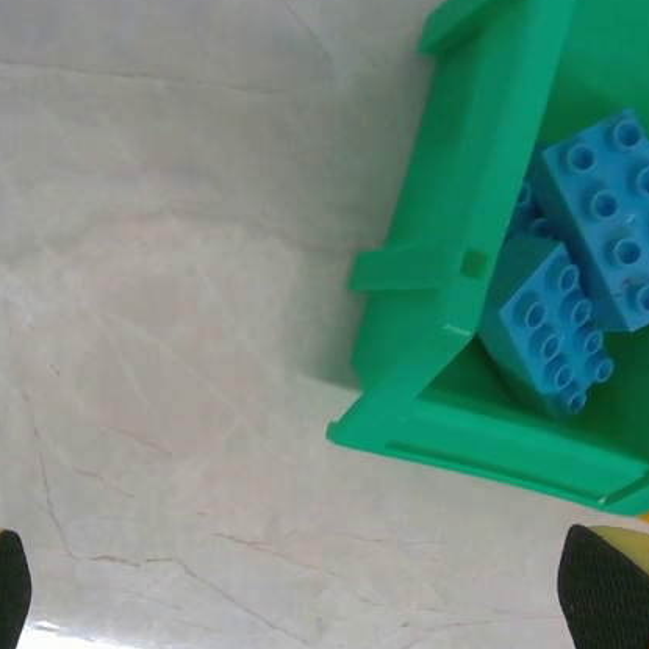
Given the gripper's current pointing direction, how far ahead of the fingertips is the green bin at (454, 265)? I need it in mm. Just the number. 69
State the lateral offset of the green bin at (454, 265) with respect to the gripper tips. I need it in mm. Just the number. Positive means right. +39
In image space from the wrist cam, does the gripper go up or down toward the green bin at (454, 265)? up
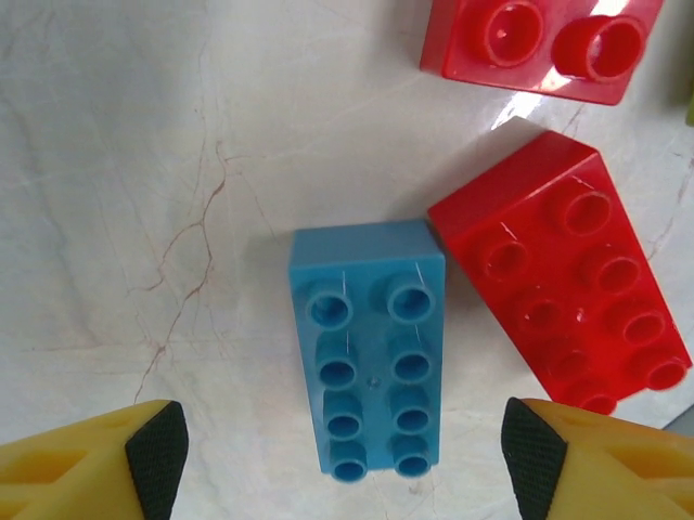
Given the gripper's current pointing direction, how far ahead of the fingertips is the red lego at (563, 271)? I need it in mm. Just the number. 8
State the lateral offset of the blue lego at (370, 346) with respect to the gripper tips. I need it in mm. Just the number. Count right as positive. +6
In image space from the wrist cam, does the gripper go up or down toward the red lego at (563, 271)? up
